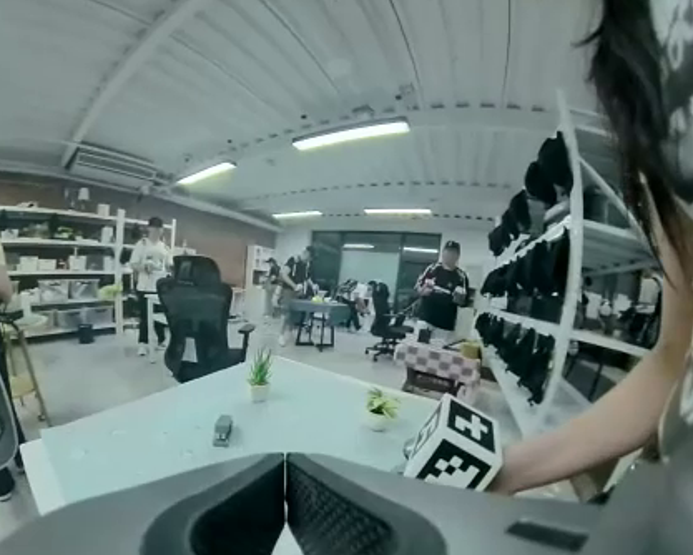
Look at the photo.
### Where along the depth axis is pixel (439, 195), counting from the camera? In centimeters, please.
Around 443.0cm.

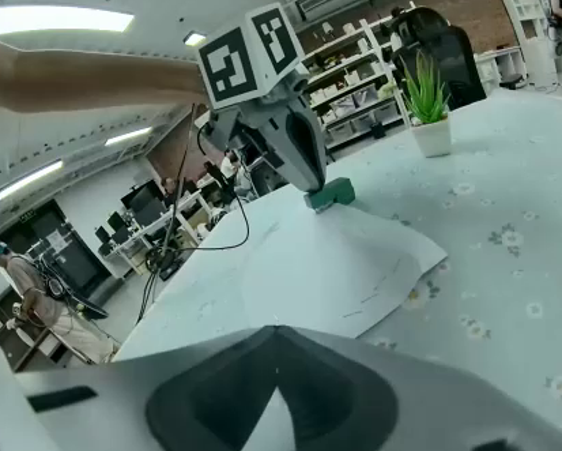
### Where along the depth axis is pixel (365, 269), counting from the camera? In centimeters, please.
Around 15.3cm.

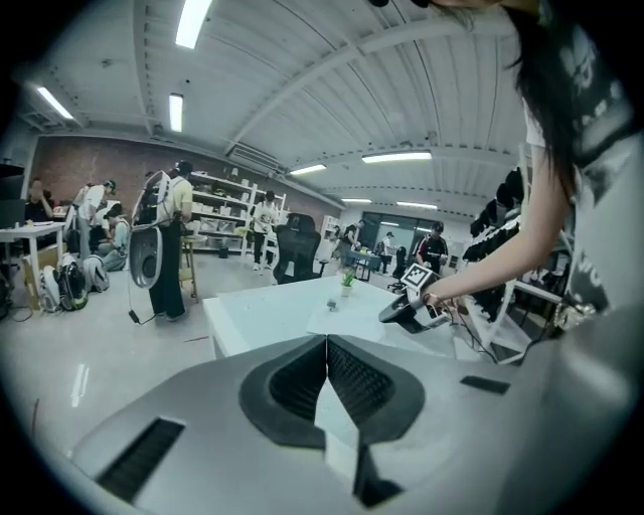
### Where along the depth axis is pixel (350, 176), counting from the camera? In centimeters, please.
Around 403.3cm.

